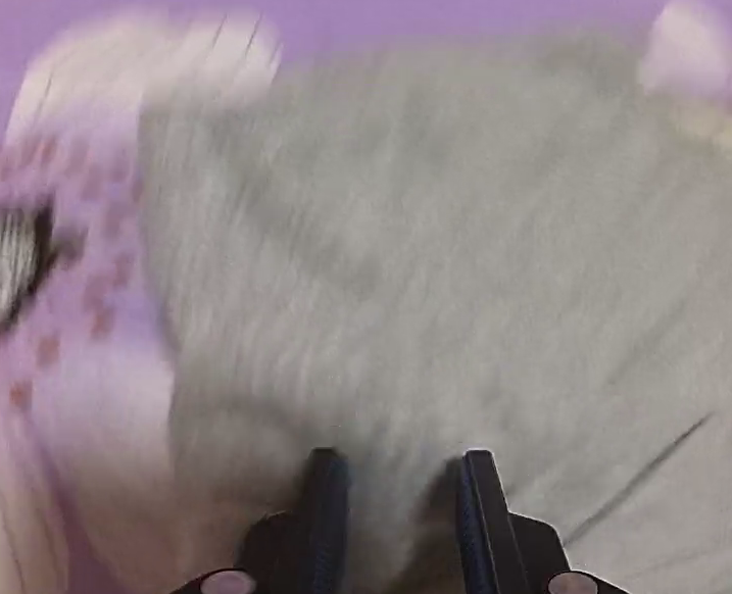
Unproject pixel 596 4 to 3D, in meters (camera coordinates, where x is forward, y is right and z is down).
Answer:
(0.307, 0.126, -0.164)

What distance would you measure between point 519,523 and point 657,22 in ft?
1.08

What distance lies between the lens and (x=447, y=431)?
0.461ft

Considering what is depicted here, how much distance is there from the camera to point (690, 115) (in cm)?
27.2

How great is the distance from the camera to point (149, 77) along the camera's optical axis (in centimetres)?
20.4

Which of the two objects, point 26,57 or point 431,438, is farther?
point 26,57

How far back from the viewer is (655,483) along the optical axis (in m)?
0.14

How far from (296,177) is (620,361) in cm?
10.4

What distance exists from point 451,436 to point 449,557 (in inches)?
1.10

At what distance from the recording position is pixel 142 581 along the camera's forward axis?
119 mm

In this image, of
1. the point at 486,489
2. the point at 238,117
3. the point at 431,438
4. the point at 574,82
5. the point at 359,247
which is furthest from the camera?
the point at 574,82

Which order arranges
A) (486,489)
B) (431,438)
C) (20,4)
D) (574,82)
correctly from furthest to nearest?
1. (574,82)
2. (20,4)
3. (431,438)
4. (486,489)

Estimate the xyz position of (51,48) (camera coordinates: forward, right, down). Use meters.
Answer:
(0.205, -0.121, -0.094)

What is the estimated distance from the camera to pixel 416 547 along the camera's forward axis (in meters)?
0.13

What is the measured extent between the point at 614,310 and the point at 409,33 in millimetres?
150

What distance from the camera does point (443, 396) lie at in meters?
0.15

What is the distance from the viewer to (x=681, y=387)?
16.2 cm

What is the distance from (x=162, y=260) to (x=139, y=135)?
0.173 ft

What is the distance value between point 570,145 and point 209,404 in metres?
0.16

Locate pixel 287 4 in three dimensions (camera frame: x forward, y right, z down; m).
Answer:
(0.244, -0.035, -0.123)

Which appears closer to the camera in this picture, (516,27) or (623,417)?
(623,417)

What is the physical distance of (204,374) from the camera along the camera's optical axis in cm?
14.1
